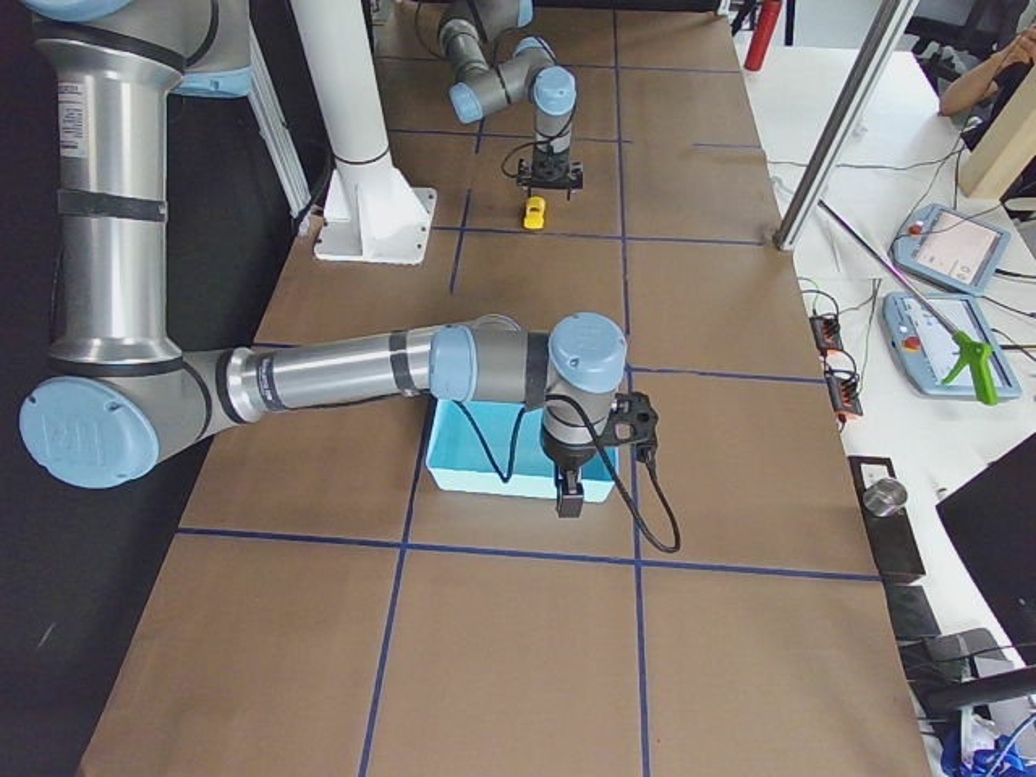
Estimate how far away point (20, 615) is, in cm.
82.7
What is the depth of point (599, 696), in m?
0.892
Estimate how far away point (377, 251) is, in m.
1.413
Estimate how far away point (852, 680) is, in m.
0.905
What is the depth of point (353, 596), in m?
0.977
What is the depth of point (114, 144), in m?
0.544
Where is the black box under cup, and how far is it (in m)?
(894, 546), 1.062 m
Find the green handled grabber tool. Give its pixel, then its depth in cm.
(976, 353), 123.9 cm
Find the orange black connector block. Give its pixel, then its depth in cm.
(844, 387), 128.9 cm
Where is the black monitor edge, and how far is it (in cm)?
(989, 520), 90.2 cm
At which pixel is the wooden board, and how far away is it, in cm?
(1006, 146), 159.7 cm
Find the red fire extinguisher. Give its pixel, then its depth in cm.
(766, 23), 199.5 cm
